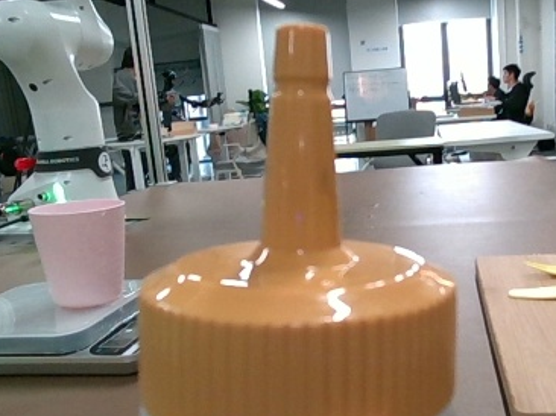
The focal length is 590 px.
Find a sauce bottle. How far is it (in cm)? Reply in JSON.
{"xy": [298, 371], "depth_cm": 7.5}
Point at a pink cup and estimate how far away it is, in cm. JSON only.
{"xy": [79, 251], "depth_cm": 47.6}
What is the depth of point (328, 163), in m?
0.095
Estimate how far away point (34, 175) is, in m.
1.024
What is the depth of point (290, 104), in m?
0.093
